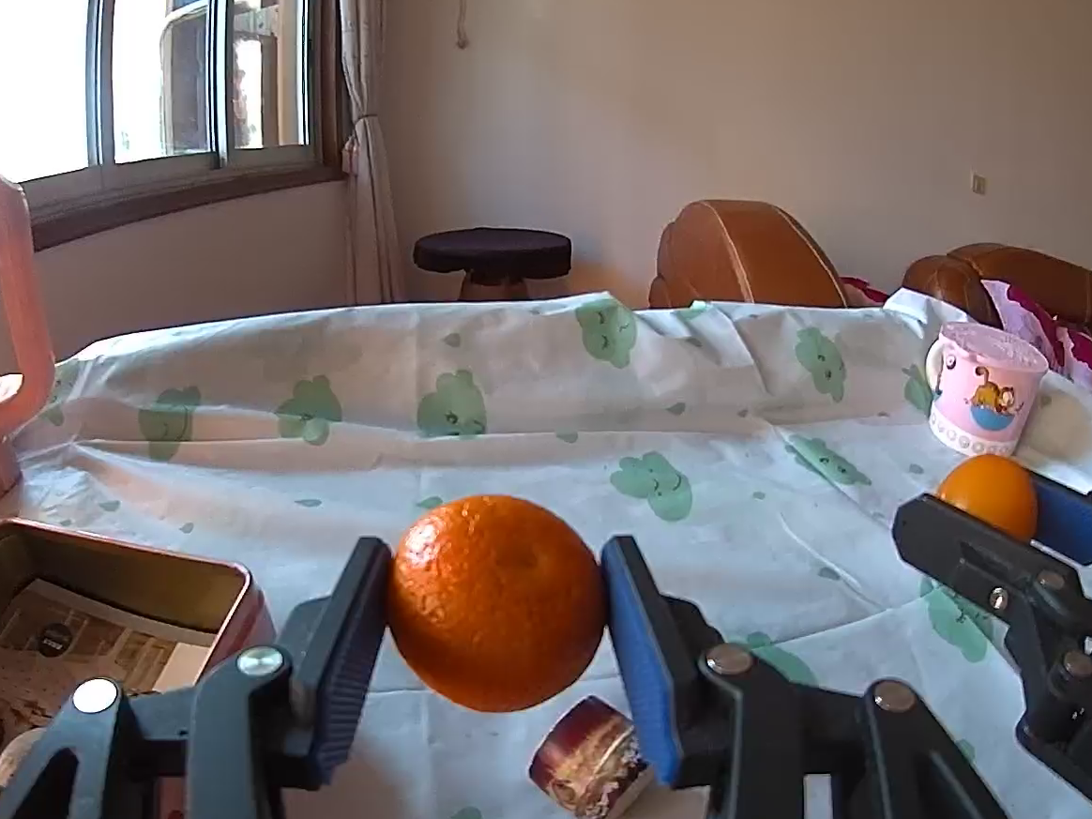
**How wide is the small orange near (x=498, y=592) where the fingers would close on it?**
Approx. 0.042 metres

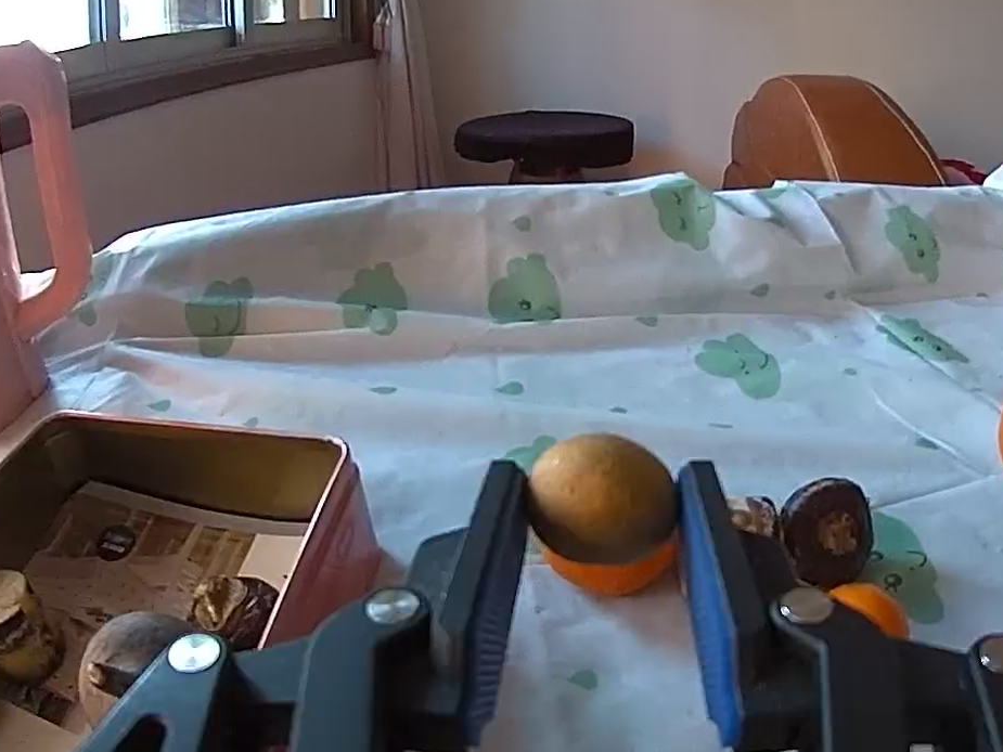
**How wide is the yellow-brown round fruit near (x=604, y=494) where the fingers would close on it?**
Approx. 0.025 metres

